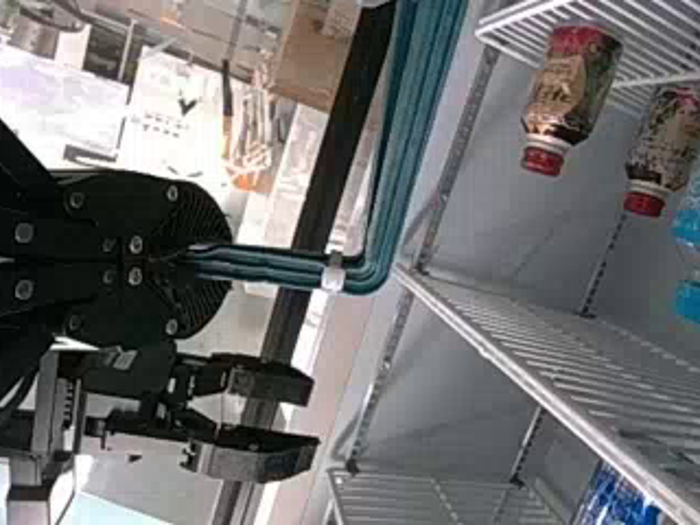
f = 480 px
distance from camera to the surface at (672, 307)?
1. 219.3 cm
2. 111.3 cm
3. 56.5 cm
3
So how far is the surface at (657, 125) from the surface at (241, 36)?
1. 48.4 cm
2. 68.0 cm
1
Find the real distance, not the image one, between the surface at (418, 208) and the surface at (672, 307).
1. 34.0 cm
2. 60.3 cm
1
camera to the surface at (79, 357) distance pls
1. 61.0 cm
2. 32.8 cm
2
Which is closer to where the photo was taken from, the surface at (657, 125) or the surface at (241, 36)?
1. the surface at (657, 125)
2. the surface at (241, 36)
1
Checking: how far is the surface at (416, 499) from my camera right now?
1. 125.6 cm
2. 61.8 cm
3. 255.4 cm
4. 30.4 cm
2
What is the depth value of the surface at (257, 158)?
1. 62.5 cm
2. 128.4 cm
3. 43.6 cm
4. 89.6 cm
1
